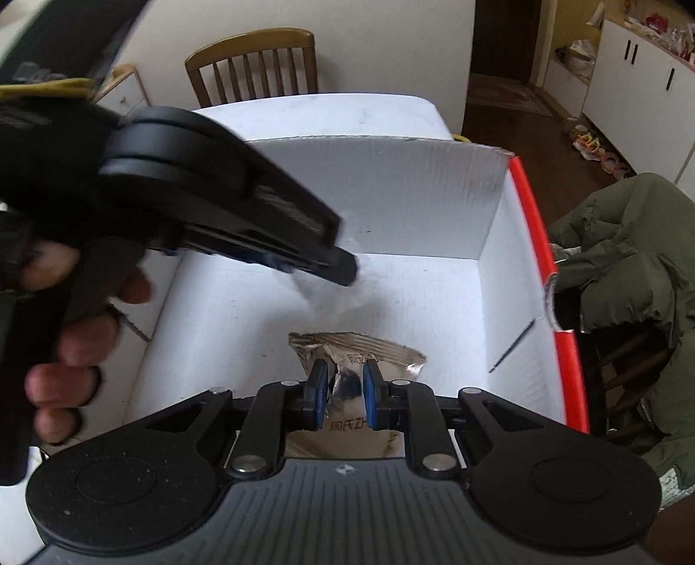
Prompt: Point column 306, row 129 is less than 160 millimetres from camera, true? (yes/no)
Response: No

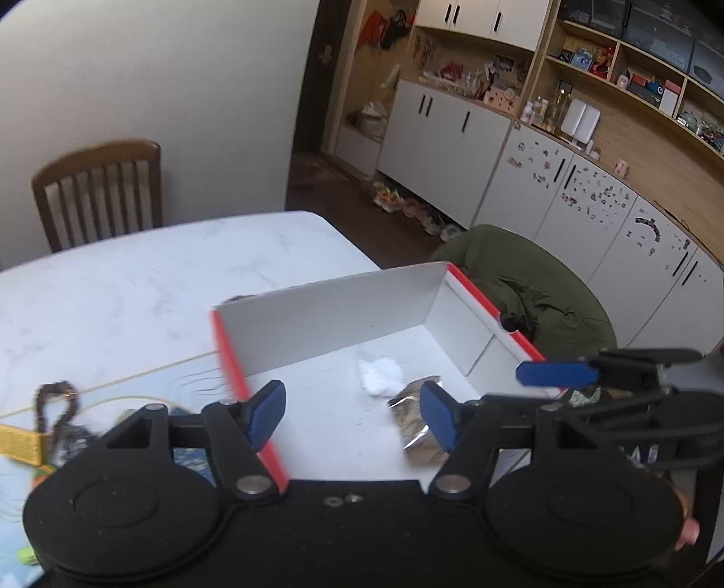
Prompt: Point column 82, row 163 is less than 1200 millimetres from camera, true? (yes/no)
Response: Yes

